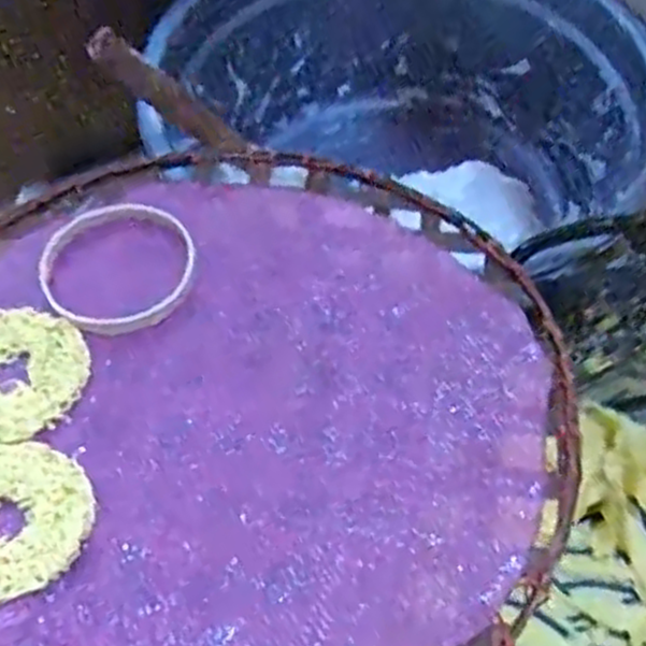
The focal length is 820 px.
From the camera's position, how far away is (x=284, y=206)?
52.9 centimetres

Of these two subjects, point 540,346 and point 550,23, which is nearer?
point 540,346

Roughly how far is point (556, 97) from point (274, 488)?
1.831 feet

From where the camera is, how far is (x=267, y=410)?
448mm

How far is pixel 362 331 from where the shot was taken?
1.553 ft

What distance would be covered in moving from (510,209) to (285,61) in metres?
0.282

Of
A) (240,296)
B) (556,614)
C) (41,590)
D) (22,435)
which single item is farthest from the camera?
(556,614)

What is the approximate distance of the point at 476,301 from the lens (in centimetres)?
48.2

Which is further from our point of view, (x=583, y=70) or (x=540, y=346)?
(x=583, y=70)

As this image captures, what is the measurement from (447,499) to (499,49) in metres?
0.554

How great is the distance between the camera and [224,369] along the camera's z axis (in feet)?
1.520

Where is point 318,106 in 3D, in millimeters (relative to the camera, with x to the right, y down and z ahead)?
(-4, -222, 871)

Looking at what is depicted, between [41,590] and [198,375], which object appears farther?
[198,375]

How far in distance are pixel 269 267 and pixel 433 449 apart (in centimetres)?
15.4

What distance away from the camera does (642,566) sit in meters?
0.590

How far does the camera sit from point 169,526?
40.7 centimetres

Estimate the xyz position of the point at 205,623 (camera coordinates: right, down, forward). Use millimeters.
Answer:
(-54, 139, 376)

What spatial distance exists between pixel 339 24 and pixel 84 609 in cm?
62.2

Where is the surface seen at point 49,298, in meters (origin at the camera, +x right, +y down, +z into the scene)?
(-0.155, -0.013, 0.483)

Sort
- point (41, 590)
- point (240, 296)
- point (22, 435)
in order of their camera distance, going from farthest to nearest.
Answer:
point (240, 296) → point (22, 435) → point (41, 590)

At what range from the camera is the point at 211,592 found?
0.385 m

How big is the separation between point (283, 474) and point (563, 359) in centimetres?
16.7

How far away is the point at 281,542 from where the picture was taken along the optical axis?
0.399 metres
